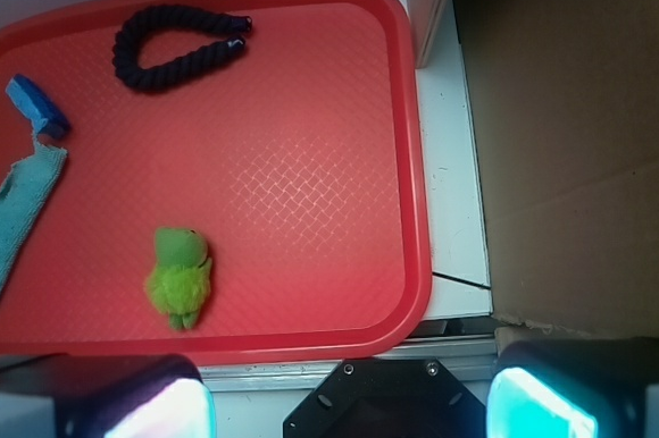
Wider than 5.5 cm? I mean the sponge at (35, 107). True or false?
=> false
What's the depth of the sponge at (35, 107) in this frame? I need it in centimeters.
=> 27.4 cm
